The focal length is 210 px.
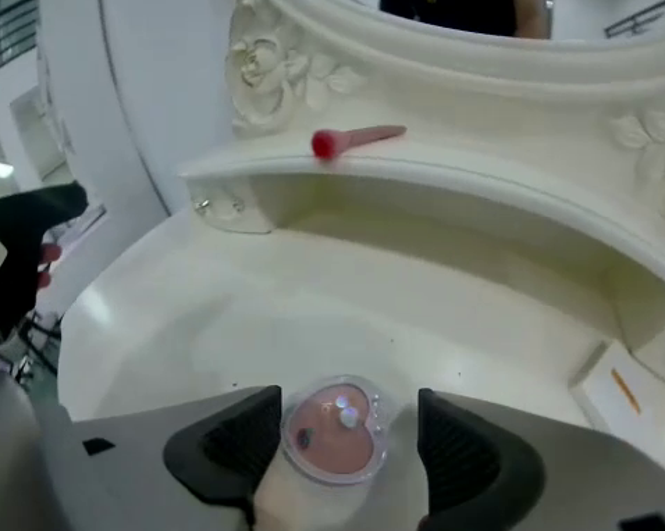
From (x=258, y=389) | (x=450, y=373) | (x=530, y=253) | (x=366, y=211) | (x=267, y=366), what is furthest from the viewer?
(x=366, y=211)

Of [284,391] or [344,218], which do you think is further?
[344,218]

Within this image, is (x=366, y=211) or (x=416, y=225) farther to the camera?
(x=366, y=211)

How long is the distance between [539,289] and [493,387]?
0.355 feet

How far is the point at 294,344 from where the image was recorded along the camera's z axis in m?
0.137

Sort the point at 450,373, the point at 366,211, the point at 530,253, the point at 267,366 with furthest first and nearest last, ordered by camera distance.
1. the point at 366,211
2. the point at 530,253
3. the point at 267,366
4. the point at 450,373

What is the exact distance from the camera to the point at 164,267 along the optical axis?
0.242 metres

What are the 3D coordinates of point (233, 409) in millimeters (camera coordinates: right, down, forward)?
(-36, 49, 61)

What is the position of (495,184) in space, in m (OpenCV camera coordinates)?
(0.083, -0.044, 0.088)

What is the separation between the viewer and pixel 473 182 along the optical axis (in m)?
0.094

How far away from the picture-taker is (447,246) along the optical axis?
0.188 meters

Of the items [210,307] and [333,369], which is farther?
[210,307]

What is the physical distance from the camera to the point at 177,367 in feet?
0.435

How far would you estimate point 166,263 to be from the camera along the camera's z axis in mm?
250

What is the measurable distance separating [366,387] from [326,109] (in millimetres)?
282

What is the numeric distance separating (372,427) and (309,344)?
6.6 centimetres

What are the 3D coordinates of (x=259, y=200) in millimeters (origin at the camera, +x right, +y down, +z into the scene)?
(-79, -70, 221)

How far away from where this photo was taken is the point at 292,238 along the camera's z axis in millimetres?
235

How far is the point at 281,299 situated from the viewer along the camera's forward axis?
0.557 ft

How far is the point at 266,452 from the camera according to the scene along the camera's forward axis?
68 mm

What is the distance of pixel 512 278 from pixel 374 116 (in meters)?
0.212

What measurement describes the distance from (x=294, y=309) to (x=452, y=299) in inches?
4.82

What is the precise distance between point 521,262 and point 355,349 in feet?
0.589
